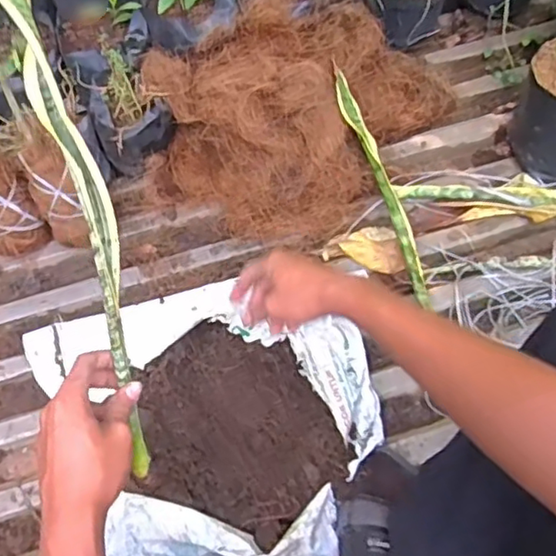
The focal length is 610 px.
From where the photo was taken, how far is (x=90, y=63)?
89.5 centimetres

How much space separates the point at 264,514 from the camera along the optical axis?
2.206 ft

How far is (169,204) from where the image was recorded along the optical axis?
3.025ft

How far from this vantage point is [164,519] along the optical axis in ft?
2.154

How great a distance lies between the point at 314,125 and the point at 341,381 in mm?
374

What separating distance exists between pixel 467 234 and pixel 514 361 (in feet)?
1.516

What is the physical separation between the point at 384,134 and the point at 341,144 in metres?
0.082

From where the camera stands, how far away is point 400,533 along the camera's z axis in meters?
0.642

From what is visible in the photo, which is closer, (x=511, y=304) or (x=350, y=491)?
(x=350, y=491)

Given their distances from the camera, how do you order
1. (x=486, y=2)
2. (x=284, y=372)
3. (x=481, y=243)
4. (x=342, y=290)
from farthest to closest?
(x=486, y=2) > (x=481, y=243) > (x=284, y=372) > (x=342, y=290)

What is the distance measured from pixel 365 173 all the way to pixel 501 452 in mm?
526

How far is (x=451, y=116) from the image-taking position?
98.8 cm

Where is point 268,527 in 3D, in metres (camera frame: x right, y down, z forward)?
(-0.011, 0.255, 0.669)

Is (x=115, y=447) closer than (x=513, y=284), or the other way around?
(x=115, y=447)

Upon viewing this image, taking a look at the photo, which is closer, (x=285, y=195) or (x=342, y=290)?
(x=342, y=290)

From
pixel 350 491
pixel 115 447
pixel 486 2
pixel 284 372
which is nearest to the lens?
pixel 115 447

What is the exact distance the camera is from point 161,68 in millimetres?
889

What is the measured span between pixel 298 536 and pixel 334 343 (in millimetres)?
211

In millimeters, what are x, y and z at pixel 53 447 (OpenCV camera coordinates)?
(-171, 127, 471)

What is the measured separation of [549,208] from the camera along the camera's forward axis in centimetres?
87.8

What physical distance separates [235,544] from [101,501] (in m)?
0.242

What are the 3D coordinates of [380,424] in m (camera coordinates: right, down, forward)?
(0.120, 0.171, 0.763)

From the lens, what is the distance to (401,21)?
37.09 inches
